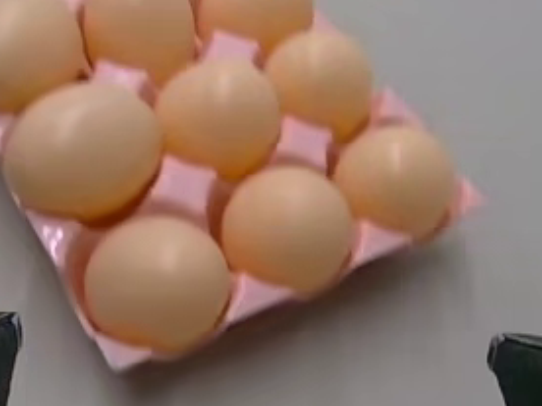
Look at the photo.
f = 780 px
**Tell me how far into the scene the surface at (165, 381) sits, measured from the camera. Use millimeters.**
224 mm

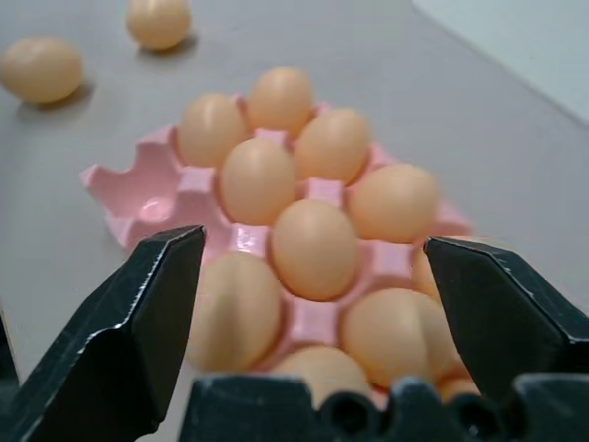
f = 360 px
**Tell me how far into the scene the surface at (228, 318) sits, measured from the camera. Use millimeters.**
132 mm

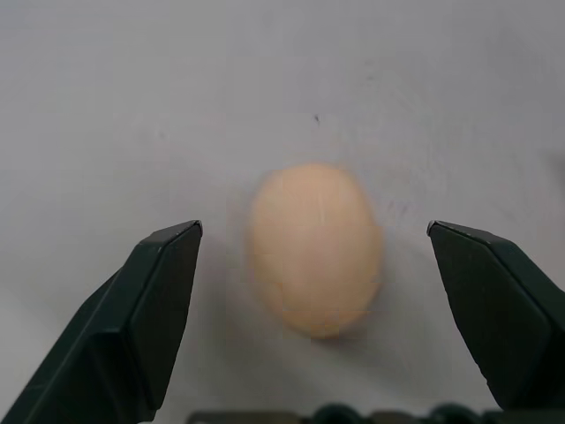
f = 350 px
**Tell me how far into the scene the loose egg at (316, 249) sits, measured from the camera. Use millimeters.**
89 mm

